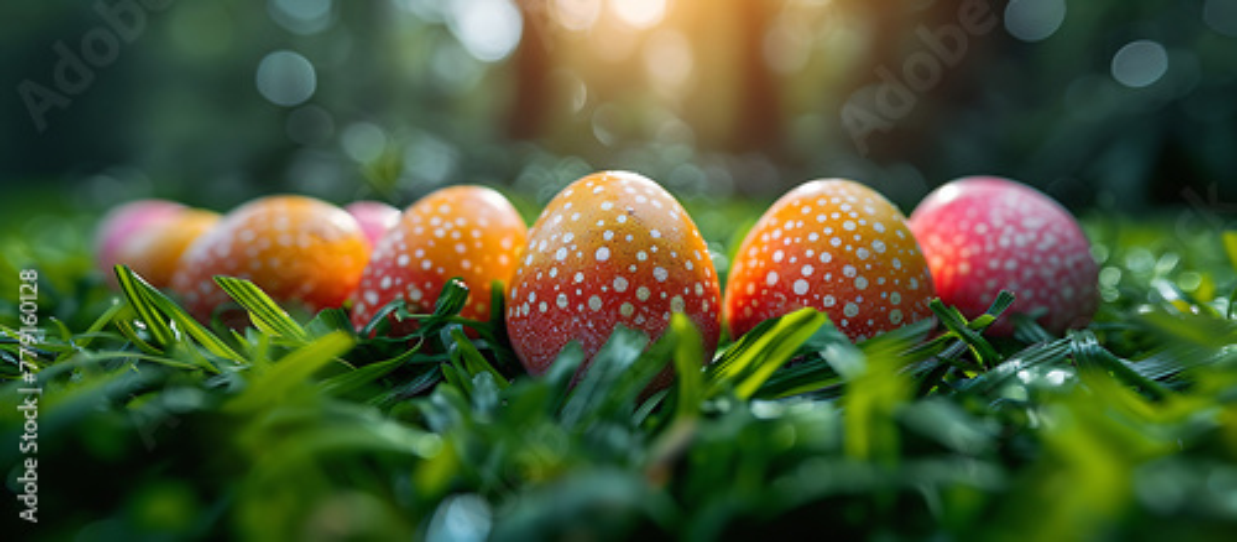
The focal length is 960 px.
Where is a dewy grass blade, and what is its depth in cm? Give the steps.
Position in the image: (171, 313)
Edge pixels: (117, 275), (248, 362)
Size in pixels = √((248 − 117)² + (362 − 275)²) = 157 px
True size ≈ 3.6 cm
Distance = focal length × true size / size in pixels = 960 × 3.6 / 157 = 22.0 cm
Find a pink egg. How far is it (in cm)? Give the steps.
Position in the image: (1008, 253)
Edge pixels: (919, 206), (1097, 303)
Size in pixels = √((1097 − 919)² + (303 − 206)²) = 203 px
True size ≈ 5.5 cm
Distance = focal length × true size / size in pixels = 960 × 5.5 / 203 = 26.0 cm
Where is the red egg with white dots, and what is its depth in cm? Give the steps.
Position in the image: (609, 271)
Edge pixels: (508, 310), (698, 236)
Size in pixels = √((698 − 508)² + (310 − 236)²) = 204 px
True size ≈ 4.6 cm
Distance = focal length × true size / size in pixels = 960 × 4.6 / 204 = 21.6 cm
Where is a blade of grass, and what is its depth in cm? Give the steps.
Position in the image: (263, 310)
Edge pixels: (221, 275), (305, 342)
Size in pixels = √((305 − 221)² + (342 − 275)²) = 107 px
True size ≈ 2.5 cm
Distance = focal length × true size / size in pixels = 960 × 2.5 / 107 = 22.4 cm
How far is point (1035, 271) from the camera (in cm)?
25.7
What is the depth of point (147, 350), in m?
0.215
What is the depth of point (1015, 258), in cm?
25.7
